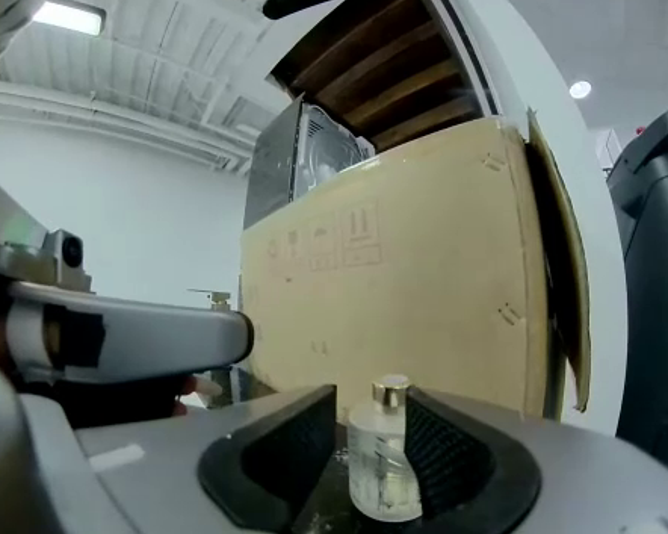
1. Which object lies further away from the lens, point (198, 322) or point (345, 321)?
(A) point (345, 321)
(B) point (198, 322)
(A)
2. Where along the depth axis is point (473, 112), counting from the camera?
(A) 672 mm
(B) 1147 mm
(C) 394 mm
(D) 231 mm
(B)
3. Work out how far point (198, 322) is from point (259, 142).
(A) 571 mm
(B) 1414 mm
(C) 2224 mm
(D) 899 mm
(B)
4. Which of point (259, 142) and point (185, 321) is the camera farther from?
(A) point (259, 142)
(B) point (185, 321)
(A)
5. Compute the norm of the vector from point (369, 156) to point (185, 321).
(A) 624 mm
(B) 2975 mm
(C) 1363 mm
(C)
6. Say how far point (488, 362) is from point (473, 112).
(A) 302 mm
(B) 1660 mm
(C) 533 mm
(D) 941 mm
(B)
7. Is point (488, 362) at a shallower depth than point (369, 156)?
(A) No
(B) Yes
(B)
